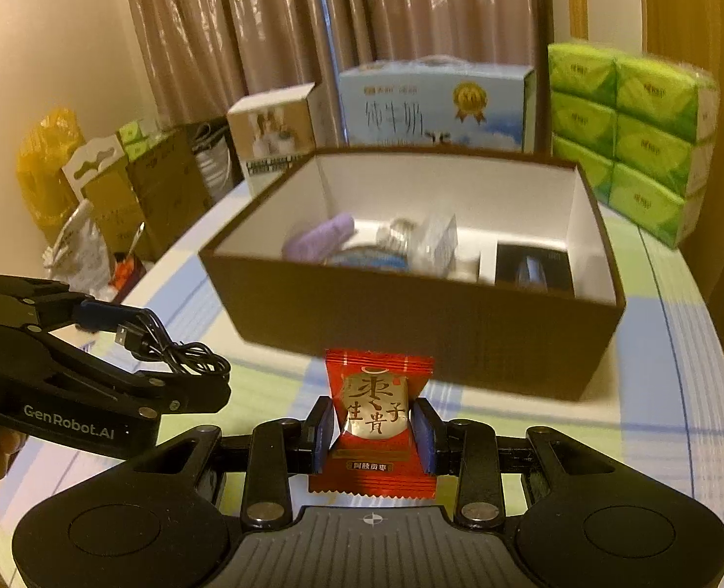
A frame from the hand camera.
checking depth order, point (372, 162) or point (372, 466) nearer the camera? Measured from the camera, the closer of point (372, 162) and point (372, 466) is point (372, 466).
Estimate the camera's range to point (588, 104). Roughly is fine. Point (588, 104) sits 42 cm from the camera.
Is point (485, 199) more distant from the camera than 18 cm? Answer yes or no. yes
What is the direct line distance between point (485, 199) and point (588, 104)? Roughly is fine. The straight-line distance between point (485, 199) and point (588, 104) is 25 cm.
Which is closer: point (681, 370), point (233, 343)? In the comparison between point (681, 370) and point (233, 343), the closer to the camera is point (681, 370).
